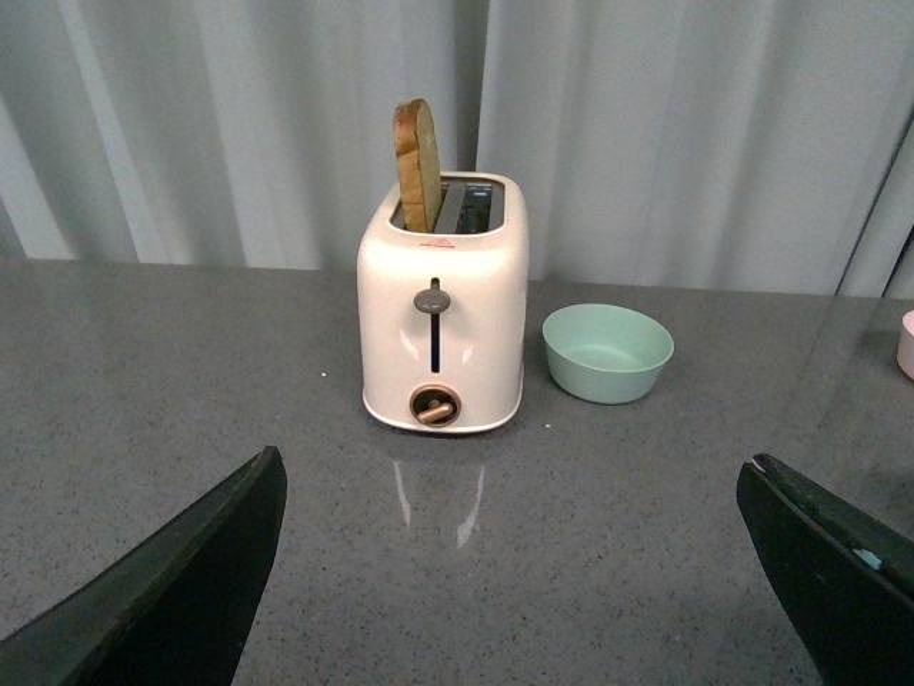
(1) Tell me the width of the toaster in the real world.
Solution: Best guess: 121mm.
